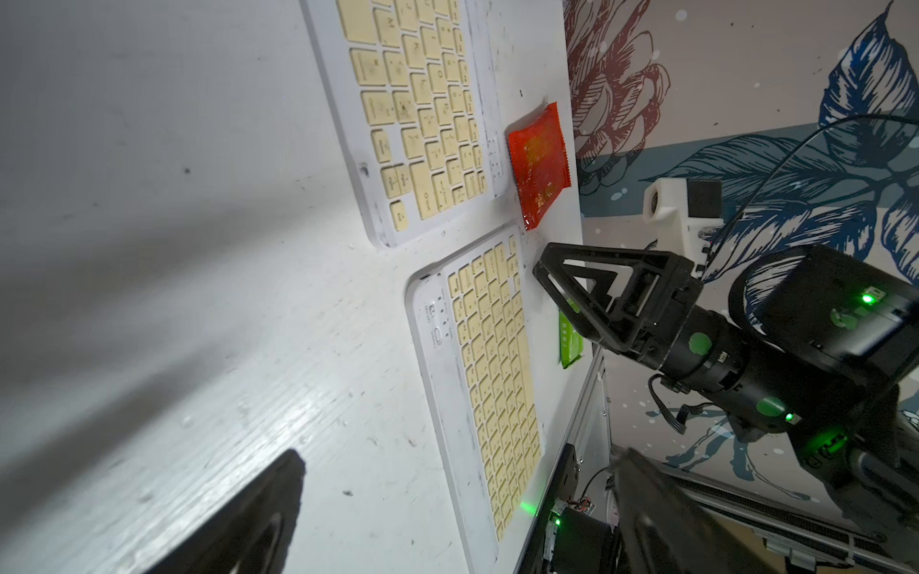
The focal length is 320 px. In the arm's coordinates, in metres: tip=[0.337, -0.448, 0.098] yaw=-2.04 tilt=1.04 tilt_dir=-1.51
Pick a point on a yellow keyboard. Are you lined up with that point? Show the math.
Yellow keyboard: at (483, 285)
Where the gripper would land, going straight down: (307, 404)
Gap right in the picture ≈ 0.138 m
Gap up in the picture ≈ 0.044 m
Picture right, in the arm's axes = (cos(yaw), sin(yaw)) = (cos(-2.04), sin(-2.04)) = (-0.452, -0.892)
Picture up, in the arm's axes = (-sin(yaw), cos(yaw)) = (0.892, -0.452)
Move = gap right * picture right + gap up * picture up = 0.138 * (-0.452, -0.892) + 0.044 * (0.892, -0.452) = (-0.023, -0.143) m
New position = tip + move = (0.337, -0.448) + (-0.023, -0.143) = (0.314, -0.591) m
Length of the move = sqrt((-0.023)^2 + (-0.143)^2) = 0.145 m
Lined up (within 0.02 m)? 0.145 >= 0.02, so no
